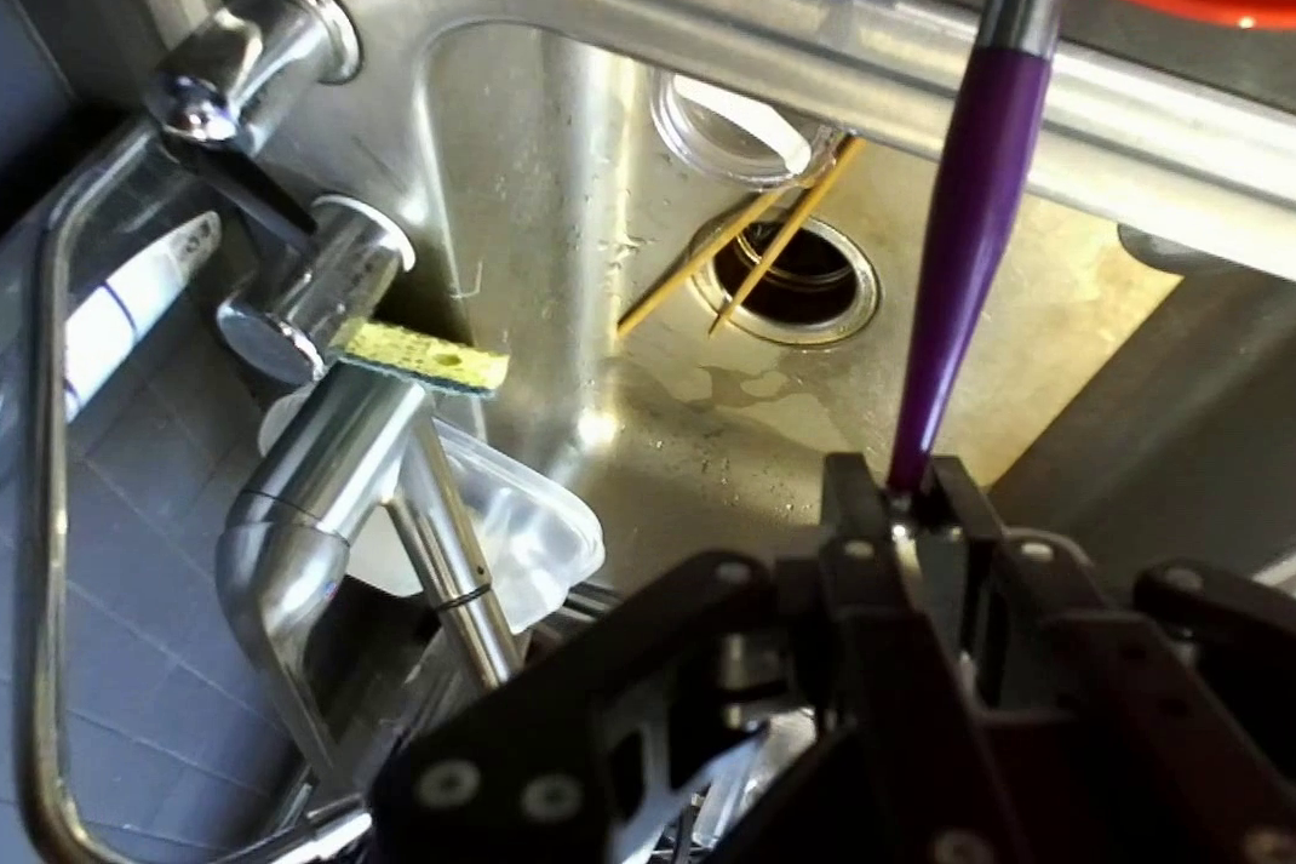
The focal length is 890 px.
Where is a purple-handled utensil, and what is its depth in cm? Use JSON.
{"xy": [981, 192], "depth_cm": 13.0}
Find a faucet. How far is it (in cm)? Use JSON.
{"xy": [293, 526], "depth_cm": 39.6}
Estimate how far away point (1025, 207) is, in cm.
43.3
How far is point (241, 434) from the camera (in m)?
0.568
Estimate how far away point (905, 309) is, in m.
0.523
